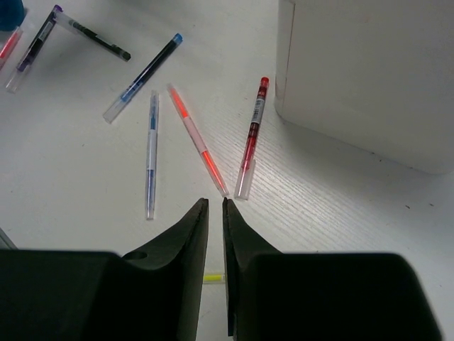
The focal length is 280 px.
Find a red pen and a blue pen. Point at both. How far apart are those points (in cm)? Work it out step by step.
Red pen: at (248, 163), depth ≈ 29.6 cm
Blue pen: at (130, 92), depth ≈ 34.1 cm
Gap across the image ≈ 16.8 cm
Depth gap = 34.1 − 29.6 = 4.5 cm
Straight-line distance = √(gap across the image² + depth gap²) = √(16.8² + 4.5²) = 17.4 cm
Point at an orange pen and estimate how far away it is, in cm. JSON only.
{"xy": [194, 134], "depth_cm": 31.2}
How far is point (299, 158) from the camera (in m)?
0.295
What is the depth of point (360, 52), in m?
0.175
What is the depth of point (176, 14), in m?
0.369
